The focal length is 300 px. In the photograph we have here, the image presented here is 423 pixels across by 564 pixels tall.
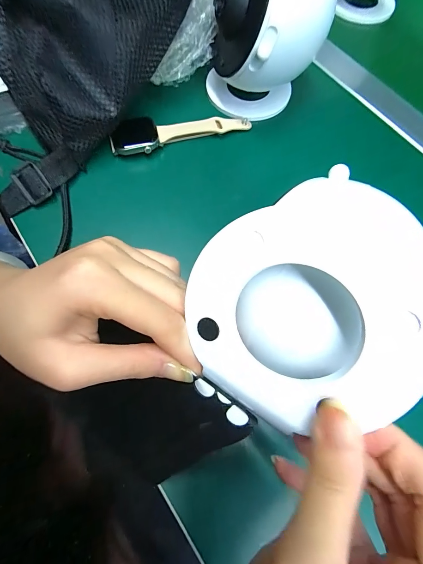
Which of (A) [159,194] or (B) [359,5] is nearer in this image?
(A) [159,194]

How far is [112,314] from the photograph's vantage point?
0.117 m

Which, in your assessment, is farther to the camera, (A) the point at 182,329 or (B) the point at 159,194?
(B) the point at 159,194

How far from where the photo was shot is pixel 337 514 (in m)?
0.093

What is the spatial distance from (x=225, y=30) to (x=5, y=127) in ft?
0.690

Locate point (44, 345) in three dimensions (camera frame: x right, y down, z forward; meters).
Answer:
(-0.067, 0.025, 0.117)

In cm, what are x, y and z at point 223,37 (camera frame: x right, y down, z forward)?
(0.9, -20.7, 24.7)

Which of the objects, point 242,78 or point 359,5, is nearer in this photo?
point 242,78

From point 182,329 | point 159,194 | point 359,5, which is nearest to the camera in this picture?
point 182,329

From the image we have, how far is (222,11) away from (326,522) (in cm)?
32.6

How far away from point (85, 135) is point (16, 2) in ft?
0.277

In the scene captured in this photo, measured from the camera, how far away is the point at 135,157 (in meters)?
0.263

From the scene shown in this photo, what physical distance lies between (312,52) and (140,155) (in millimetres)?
167

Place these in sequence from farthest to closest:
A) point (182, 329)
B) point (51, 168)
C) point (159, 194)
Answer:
point (159, 194), point (51, 168), point (182, 329)

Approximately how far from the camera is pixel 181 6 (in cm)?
24.8

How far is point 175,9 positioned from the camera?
0.800ft

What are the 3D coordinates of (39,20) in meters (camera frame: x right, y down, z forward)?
(-0.118, -0.178, 0.194)

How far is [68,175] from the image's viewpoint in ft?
0.804

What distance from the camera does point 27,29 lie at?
0.192 m

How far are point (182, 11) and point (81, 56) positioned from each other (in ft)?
0.351

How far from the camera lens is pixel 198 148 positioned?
0.925 feet

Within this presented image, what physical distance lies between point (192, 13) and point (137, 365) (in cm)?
30.9

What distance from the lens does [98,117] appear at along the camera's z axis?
22.8 cm
